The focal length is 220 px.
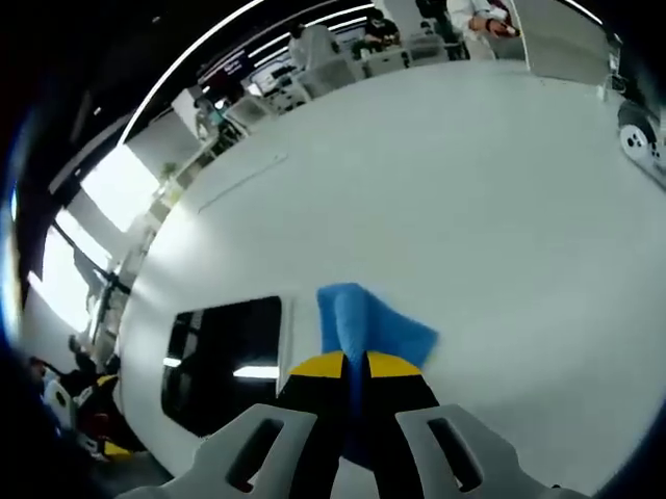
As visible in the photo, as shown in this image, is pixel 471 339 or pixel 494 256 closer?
pixel 471 339

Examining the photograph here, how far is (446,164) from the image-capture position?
0.700 feet

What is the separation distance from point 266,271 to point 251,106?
1988 mm

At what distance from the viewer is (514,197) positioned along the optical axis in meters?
0.156

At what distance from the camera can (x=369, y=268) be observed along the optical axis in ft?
0.586

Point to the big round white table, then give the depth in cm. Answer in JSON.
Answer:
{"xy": [468, 208], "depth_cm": 17.2}

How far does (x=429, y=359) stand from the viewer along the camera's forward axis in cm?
12.2

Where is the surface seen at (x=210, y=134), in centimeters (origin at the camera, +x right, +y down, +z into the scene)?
(-252.6, -225.1, 309.5)

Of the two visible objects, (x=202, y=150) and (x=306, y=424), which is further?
(x=202, y=150)

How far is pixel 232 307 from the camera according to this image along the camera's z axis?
0.211 metres

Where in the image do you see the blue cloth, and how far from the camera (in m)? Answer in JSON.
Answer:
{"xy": [364, 326], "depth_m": 0.121}

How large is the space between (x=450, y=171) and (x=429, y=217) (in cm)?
7.3

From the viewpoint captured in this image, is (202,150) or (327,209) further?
(202,150)

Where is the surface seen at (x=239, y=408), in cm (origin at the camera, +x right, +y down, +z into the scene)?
(-9.1, 13.2, 13.9)

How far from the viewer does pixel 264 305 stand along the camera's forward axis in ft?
0.635

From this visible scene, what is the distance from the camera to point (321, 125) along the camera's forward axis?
0.461 meters

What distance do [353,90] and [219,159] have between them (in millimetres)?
685

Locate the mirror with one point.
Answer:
[224, 359]

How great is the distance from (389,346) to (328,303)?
0.161ft

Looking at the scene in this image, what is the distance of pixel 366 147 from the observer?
11.87 inches
